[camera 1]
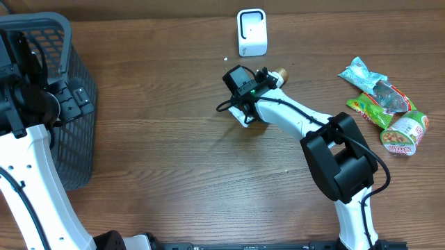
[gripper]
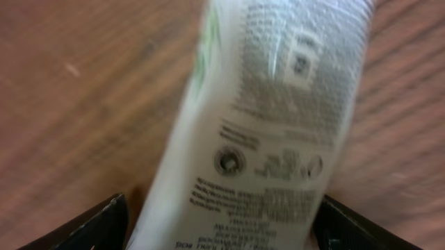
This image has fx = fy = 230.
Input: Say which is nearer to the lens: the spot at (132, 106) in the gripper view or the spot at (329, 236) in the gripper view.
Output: spot at (329, 236) in the gripper view
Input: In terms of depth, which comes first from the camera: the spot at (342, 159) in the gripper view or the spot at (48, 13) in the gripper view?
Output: spot at (342, 159) in the gripper view
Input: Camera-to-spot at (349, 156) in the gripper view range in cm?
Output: 9.7
